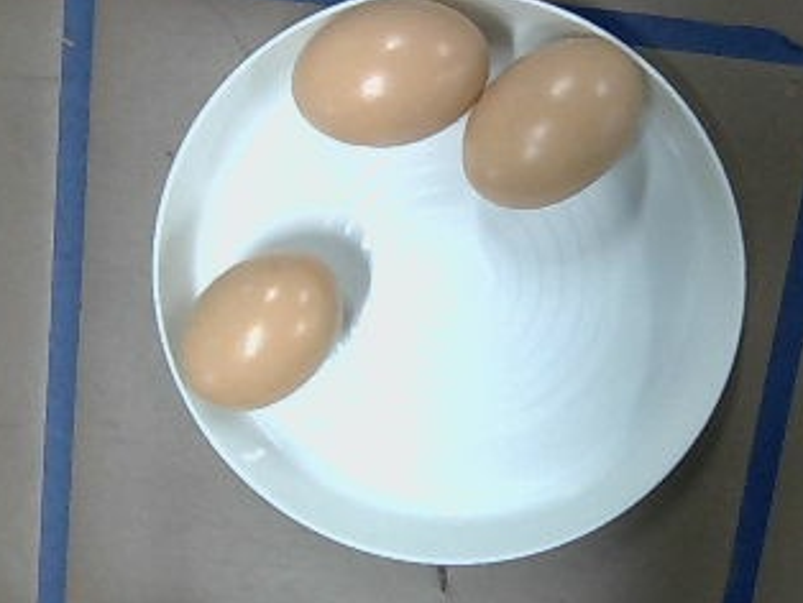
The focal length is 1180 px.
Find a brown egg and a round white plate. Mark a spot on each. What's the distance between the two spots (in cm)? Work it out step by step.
Brown egg: at (392, 70), depth ~ 33.0 cm
Round white plate: at (530, 364), depth ~ 38.0 cm
Gap across the image ~ 9.4 cm
Depth gap = 38.0 - 33.0 = 5.0 cm
Straight-line distance = sqrt(gap across the image**2 + depth gap**2) = sqrt(9.4**2 + 5.0**2) = 10.6 cm
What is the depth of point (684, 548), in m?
0.40
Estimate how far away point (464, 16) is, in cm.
33.9
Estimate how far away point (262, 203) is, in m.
0.37
